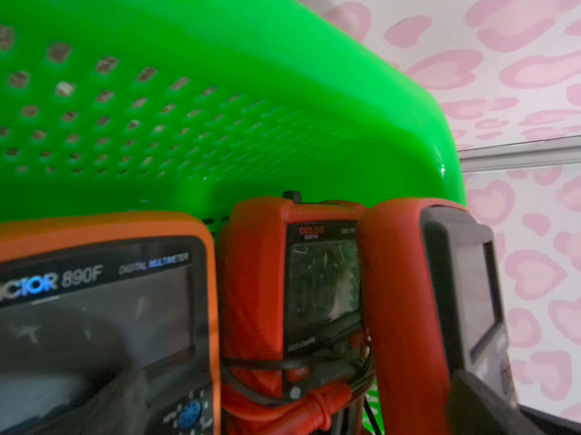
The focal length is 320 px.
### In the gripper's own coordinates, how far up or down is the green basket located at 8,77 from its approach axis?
You'd move 3.2 in up.

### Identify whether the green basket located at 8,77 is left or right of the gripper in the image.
Left, that's it.

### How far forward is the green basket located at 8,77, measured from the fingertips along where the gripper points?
About 0.4 in, forward only.

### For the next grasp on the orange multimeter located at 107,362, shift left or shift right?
The answer is left.

